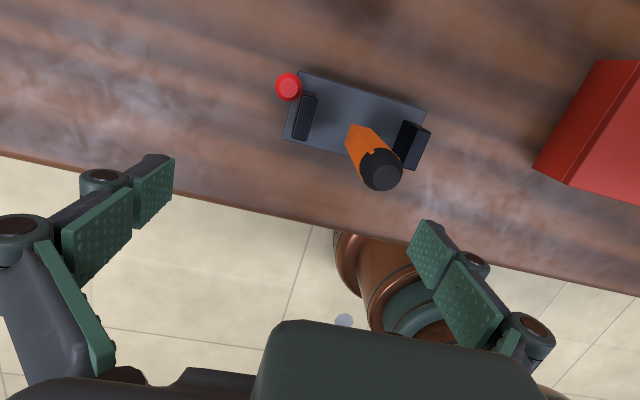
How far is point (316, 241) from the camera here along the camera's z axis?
1.36 metres

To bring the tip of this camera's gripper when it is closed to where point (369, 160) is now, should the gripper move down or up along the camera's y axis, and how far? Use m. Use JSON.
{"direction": "up", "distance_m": 0.031}

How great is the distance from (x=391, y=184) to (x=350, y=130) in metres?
0.10

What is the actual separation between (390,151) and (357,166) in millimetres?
31

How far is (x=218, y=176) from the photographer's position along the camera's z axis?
0.37m

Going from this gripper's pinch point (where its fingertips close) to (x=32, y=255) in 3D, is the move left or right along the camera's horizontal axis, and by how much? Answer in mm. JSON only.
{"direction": "left", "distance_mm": 63}

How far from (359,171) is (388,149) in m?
0.03

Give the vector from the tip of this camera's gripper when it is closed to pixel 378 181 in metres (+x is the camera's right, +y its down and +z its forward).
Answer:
(0.048, -0.017, 0.025)

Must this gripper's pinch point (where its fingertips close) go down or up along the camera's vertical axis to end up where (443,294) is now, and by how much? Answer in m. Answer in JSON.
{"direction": "down", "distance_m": 0.039}

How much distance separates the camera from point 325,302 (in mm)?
1522

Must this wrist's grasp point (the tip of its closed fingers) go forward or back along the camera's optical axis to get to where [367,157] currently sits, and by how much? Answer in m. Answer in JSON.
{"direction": "forward", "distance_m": 0.032}

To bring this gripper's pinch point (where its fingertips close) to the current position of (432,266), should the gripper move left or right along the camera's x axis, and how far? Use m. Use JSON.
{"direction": "right", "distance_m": 0.068}

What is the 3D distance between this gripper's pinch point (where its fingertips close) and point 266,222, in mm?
1160

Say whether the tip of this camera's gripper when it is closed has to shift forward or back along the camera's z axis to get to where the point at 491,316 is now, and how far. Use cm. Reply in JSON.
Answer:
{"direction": "back", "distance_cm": 5.8}

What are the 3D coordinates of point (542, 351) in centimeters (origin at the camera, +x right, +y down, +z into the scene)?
(7.6, 5.2, 10.4)

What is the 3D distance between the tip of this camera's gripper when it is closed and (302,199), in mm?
215

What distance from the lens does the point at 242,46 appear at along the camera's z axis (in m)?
0.31

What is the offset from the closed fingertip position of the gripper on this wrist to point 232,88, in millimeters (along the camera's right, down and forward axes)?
(-83, -124, 153)

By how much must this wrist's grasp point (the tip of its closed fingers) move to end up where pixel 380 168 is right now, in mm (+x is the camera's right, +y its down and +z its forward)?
(49, -25, 21)

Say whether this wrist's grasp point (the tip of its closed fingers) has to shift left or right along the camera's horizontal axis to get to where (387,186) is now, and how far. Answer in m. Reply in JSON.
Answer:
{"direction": "right", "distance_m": 0.055}
